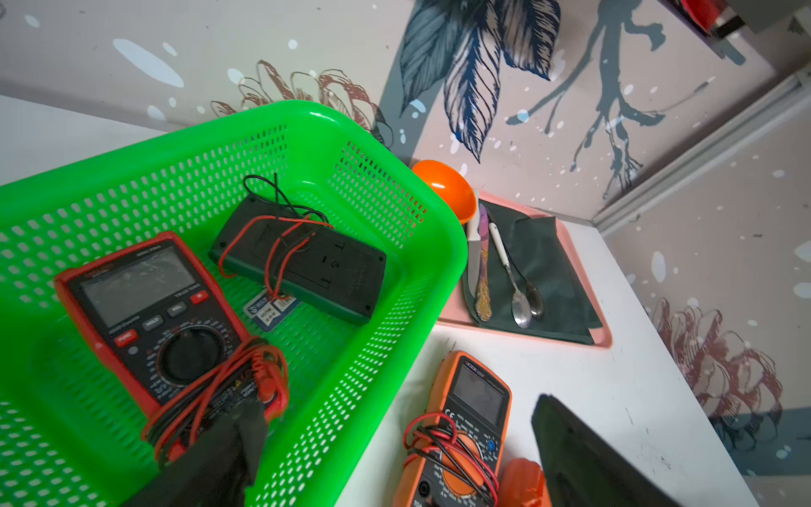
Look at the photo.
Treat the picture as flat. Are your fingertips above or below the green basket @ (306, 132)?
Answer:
Below
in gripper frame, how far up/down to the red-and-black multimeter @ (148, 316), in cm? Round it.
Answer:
Down 5 cm
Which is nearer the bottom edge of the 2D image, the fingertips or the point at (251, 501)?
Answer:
The point at (251, 501)
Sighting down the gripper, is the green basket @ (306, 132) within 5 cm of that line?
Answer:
No
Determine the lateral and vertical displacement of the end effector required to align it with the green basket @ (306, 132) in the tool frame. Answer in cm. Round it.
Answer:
Left 11 cm; up 5 cm
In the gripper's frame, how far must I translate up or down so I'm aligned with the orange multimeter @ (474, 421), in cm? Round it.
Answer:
Down 18 cm
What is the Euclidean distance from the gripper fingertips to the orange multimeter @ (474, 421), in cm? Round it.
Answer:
About 23 cm
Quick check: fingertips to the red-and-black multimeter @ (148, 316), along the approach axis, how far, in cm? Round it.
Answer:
About 10 cm
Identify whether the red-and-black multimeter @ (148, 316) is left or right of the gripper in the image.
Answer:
Left
